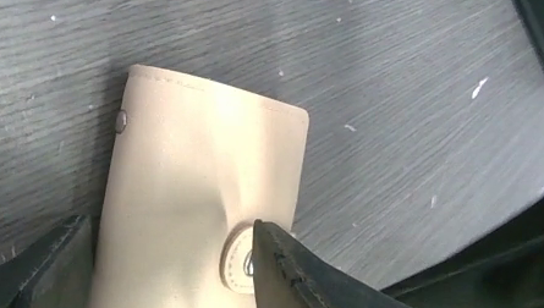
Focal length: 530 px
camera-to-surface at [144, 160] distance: 5.5 in
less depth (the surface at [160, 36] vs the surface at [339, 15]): The surface at [160, 36]
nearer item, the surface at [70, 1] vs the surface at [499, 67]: The surface at [70, 1]
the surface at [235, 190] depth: 6.4 in
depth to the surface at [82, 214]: 5.7 in
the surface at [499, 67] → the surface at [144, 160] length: 13.5 in
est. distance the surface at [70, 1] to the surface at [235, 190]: 2.9 in
